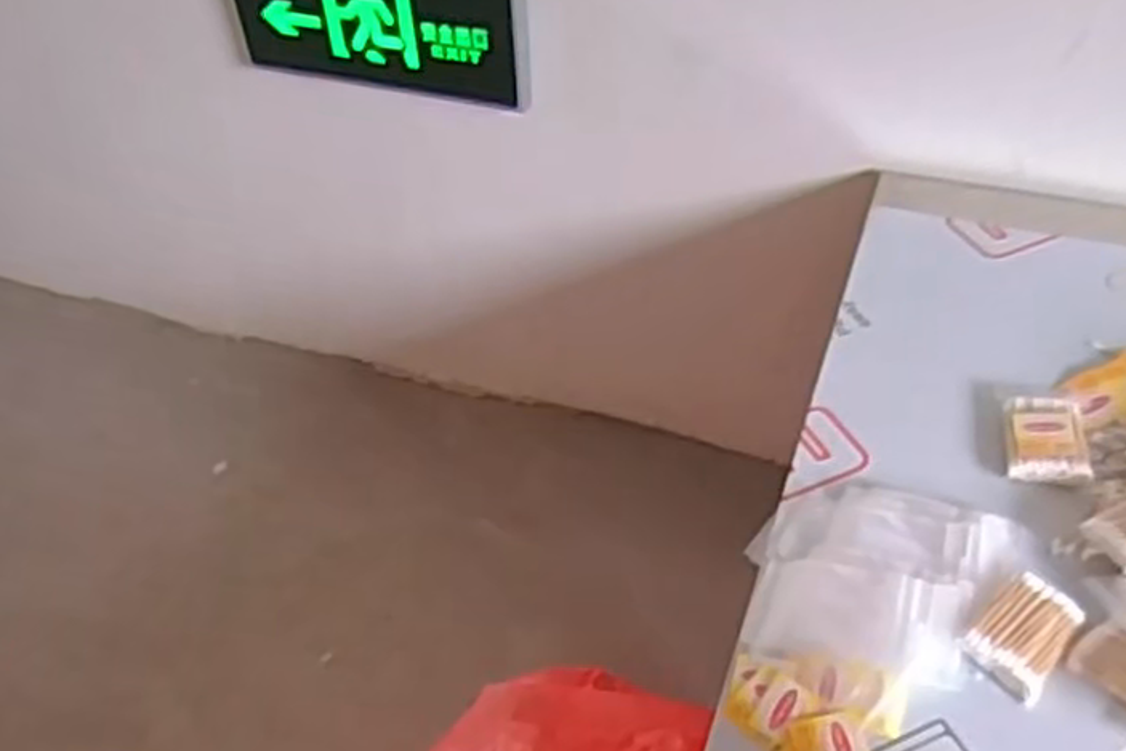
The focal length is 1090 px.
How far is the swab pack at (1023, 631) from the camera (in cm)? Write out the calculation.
Edge pixels: (1050, 583), (993, 679)
True span ≈ 7.1 cm
Span in pixels = √((1050 − 993)² + (679 − 583)²) = 112 px
Distance = focal length × true span / span in pixels = 1090 × 7.1 / 112 = 69.1 cm
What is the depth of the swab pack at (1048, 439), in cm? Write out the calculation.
Edge pixels: (1004, 439), (1088, 439)
True span ≈ 6.2 cm
Span in pixels = 1088 − 1004 = 84 px
Distance = focal length × true span / span in pixels = 1090 × 6.2 / 84 = 80.5 cm
